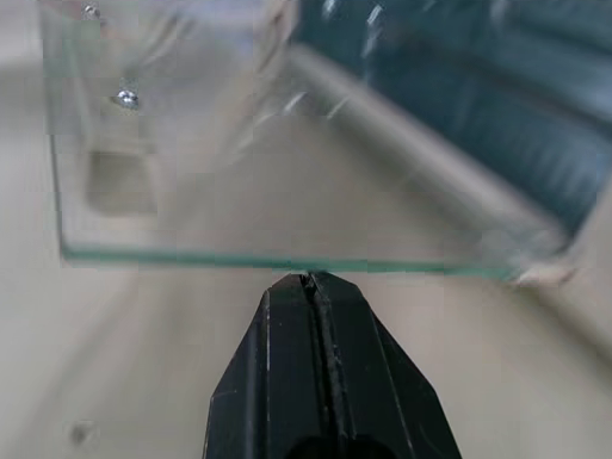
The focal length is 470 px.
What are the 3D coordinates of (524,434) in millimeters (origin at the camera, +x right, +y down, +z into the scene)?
(71, 66, 151)

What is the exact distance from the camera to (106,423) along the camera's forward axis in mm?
150

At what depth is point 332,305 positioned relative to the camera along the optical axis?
7.6 cm

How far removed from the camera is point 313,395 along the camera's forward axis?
61 millimetres

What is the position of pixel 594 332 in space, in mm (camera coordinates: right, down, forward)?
(105, 37, 172)

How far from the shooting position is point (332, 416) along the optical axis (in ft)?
0.196

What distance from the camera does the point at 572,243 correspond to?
6.82 inches

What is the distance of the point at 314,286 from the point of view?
0.084 m

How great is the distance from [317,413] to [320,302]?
2.3 cm

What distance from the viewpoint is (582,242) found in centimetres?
16.7

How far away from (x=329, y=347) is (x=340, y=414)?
0.011 m

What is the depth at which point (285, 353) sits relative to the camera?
0.217ft

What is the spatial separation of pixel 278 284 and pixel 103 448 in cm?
10.1

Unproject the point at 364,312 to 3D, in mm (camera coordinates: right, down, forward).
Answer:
(9, 13, 76)

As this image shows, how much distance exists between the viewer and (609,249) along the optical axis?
0.516 ft
